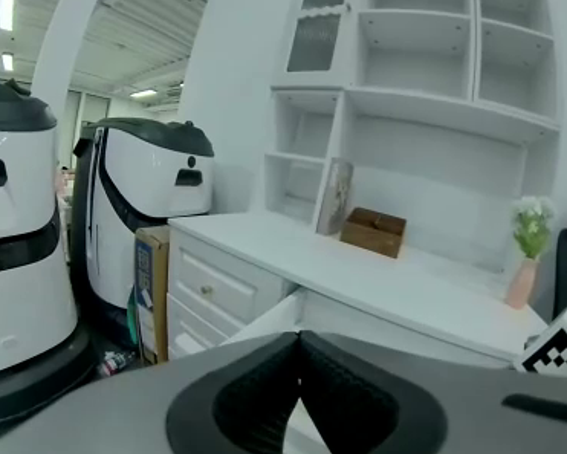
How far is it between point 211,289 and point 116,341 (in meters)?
0.85

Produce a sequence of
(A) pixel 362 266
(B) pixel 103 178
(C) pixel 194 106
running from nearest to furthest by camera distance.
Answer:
(A) pixel 362 266, (B) pixel 103 178, (C) pixel 194 106

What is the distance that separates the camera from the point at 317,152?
99.4 cm

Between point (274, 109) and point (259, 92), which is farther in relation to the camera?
point (259, 92)

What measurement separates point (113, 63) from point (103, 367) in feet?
15.27

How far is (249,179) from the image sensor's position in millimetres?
1195

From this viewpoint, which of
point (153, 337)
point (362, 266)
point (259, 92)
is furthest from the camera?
point (259, 92)

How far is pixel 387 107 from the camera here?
730 mm

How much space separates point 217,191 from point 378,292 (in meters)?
1.12

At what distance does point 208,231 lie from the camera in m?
0.59

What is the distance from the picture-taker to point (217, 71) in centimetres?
125.2

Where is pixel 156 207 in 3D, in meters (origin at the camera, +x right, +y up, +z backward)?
(-0.519, 0.081, -0.885)

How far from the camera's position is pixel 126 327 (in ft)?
2.91

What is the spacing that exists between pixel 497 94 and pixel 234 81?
4.216 ft

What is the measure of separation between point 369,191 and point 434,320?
65.9cm

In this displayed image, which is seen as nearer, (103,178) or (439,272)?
(439,272)

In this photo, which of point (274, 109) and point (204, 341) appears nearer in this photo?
point (204, 341)

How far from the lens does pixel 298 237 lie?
2.272ft

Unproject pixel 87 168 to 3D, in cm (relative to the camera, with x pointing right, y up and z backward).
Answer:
(-88.7, 26.0, -86.2)

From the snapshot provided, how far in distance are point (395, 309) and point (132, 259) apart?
968 millimetres

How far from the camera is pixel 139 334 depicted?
0.80m

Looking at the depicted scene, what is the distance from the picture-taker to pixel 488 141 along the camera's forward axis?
65.0 centimetres

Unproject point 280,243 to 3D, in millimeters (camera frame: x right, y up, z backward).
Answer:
(-8, -44, -606)
